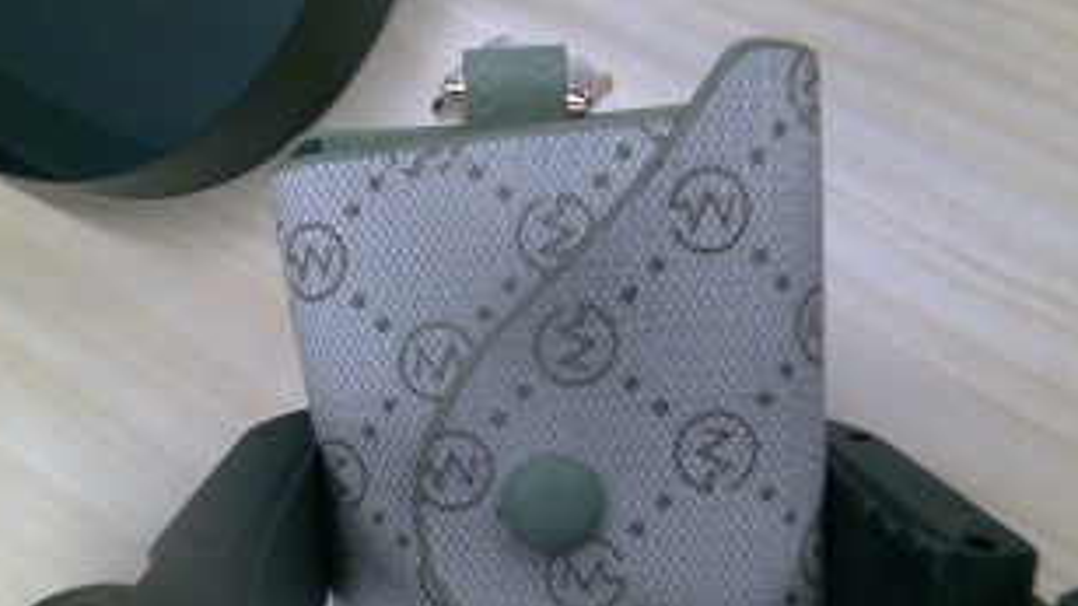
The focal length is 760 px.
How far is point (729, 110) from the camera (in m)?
0.07
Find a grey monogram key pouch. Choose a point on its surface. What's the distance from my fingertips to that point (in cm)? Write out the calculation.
Where the fingertips would meet: pixel (545, 460), depth ~ 11.2 cm
Grey monogram key pouch: pixel (568, 485), depth ~ 7.7 cm
Ahead = object depth - fingertip depth = 7.7 - 11.2 = -3.5 cm
Right of the fingertips ~ 0.0 cm
Down from the fingertips ~ 0.0 cm
Straight-line distance = sqrt(ahead**2 + right**2 + down**2) = sqrt((-3.5)**2 + 0.0**2 + 0.0**2) = 3.5 cm
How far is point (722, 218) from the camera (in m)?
0.07
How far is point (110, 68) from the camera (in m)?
0.20
